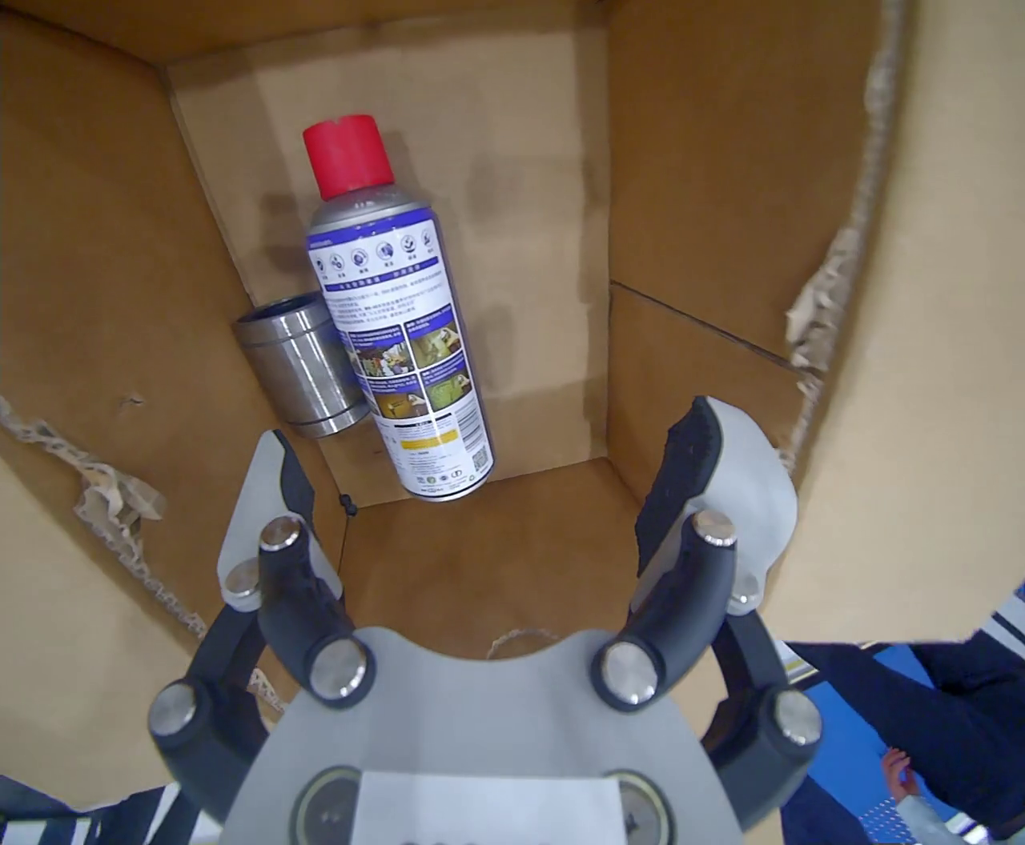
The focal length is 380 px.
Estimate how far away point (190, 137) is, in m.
0.174
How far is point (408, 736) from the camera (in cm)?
4.9
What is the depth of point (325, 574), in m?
0.081
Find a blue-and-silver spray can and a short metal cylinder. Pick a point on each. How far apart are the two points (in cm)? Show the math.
Blue-and-silver spray can: at (395, 335), depth ≈ 17.6 cm
Short metal cylinder: at (298, 365), depth ≈ 19.3 cm
Offset in the image plane ≈ 5.6 cm
Depth offset = 19.3 - 17.6 = 1.7 cm
Straight-line distance = √(offset in the image plane² + depth offset²) = √(5.6² + 1.7²) = 5.9 cm
